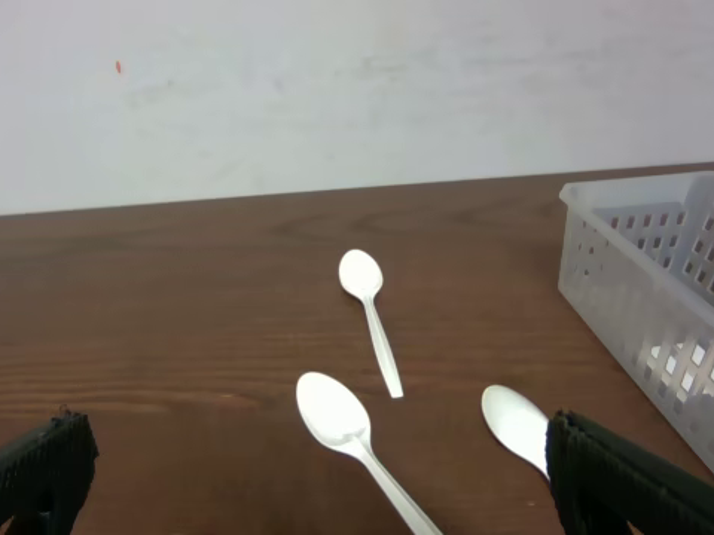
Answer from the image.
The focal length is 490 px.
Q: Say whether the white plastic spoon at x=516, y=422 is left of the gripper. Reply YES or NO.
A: NO
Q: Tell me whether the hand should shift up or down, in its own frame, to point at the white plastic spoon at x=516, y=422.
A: down
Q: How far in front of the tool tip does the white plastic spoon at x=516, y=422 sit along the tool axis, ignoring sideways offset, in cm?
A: 14.7
